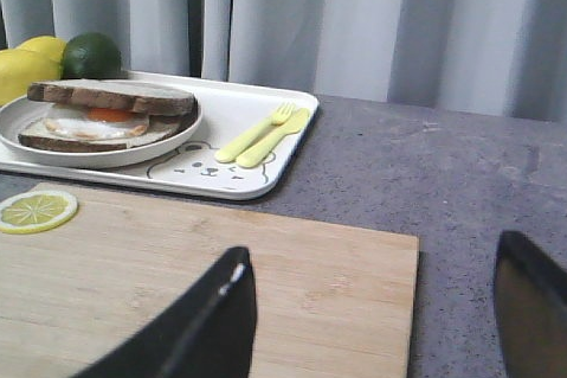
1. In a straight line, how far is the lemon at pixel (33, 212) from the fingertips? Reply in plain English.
Straight-line range from the fingertips to the lemon at pixel (33, 212): 43.0 centimeters.
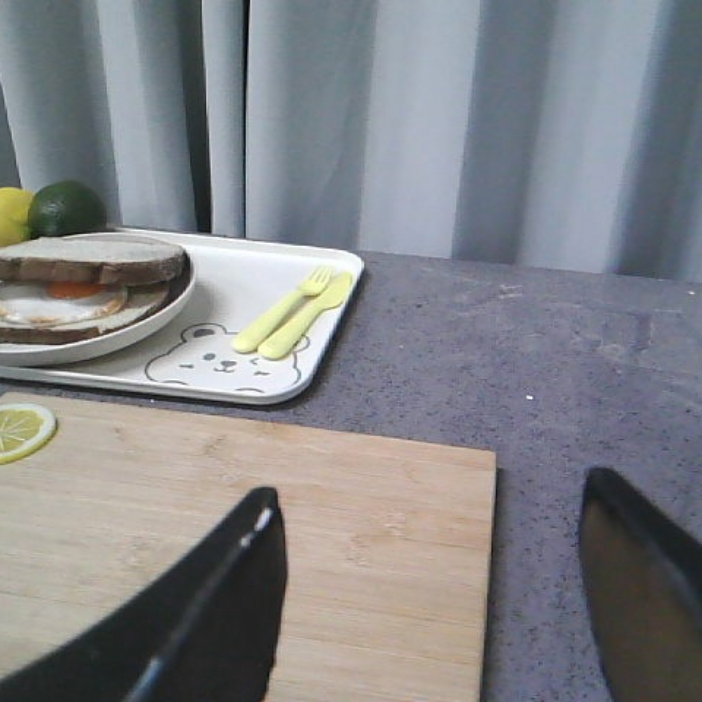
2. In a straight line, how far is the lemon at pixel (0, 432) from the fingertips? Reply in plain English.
Straight-line range from the fingertips to the lemon at pixel (0, 432): 41.4 centimeters.
